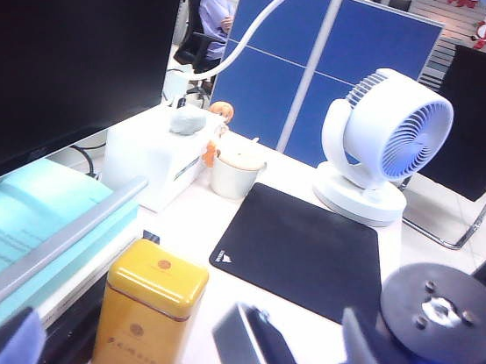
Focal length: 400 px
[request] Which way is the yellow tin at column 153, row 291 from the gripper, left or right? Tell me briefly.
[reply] For the yellow tin at column 153, row 291, it's left.
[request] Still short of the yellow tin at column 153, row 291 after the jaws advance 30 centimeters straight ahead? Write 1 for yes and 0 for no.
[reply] 0
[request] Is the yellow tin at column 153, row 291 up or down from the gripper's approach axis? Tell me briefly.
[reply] The gripper should go down.
